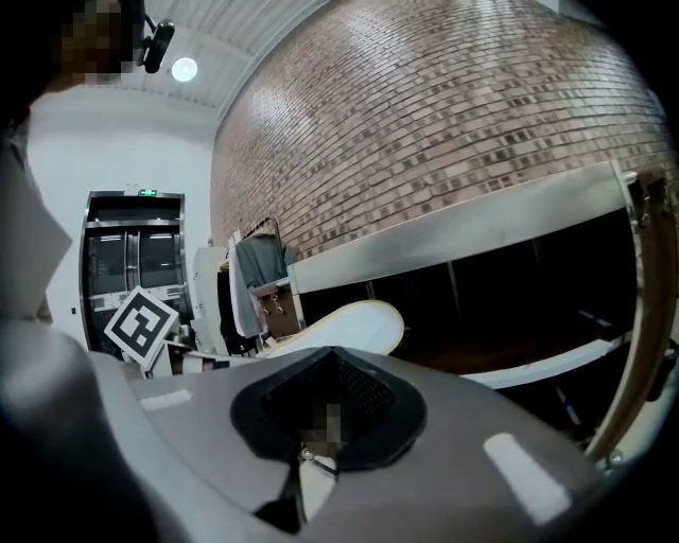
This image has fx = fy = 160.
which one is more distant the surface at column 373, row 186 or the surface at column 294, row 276 the surface at column 373, row 186
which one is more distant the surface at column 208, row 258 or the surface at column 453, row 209 the surface at column 208, row 258
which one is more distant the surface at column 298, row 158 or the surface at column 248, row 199 the surface at column 248, row 199
